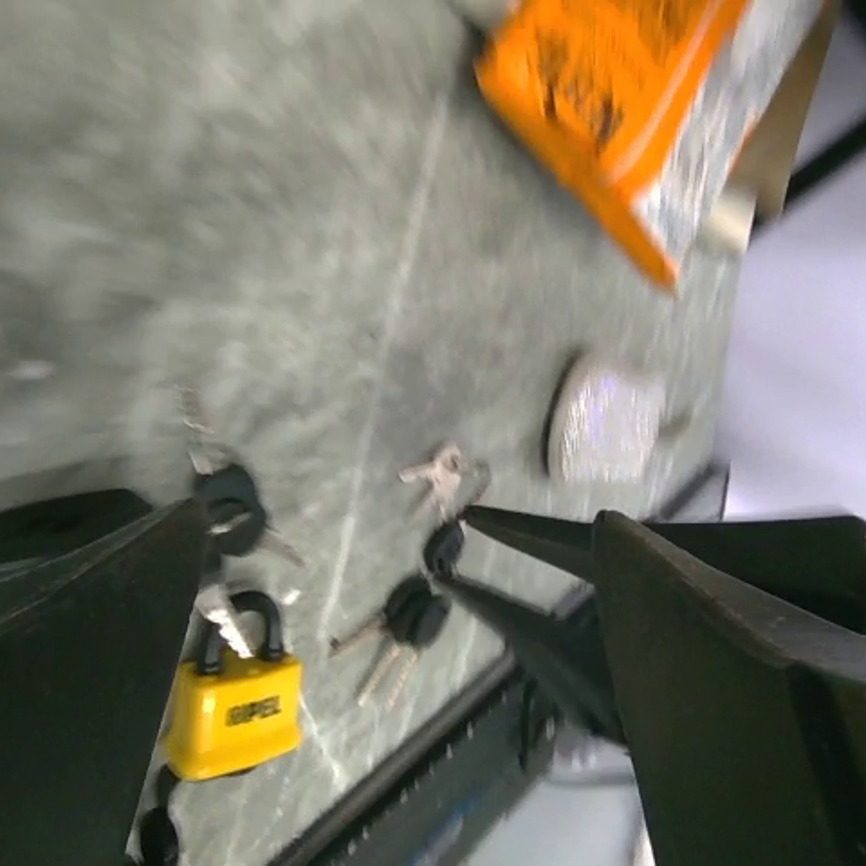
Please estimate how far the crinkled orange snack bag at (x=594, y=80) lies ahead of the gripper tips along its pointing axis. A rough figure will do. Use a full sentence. Along the gripper's pointing direction, the crinkled orange snack bag at (x=594, y=80) lies ahead of the fingertips by 20 centimetres.
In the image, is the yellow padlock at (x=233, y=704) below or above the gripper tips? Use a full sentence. The yellow padlock at (x=233, y=704) appears below the gripper tips in the image.
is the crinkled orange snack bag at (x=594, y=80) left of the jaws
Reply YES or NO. NO
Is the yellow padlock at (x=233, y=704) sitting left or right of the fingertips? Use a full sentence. In the photo, the yellow padlock at (x=233, y=704) is found to the left of the gripper.
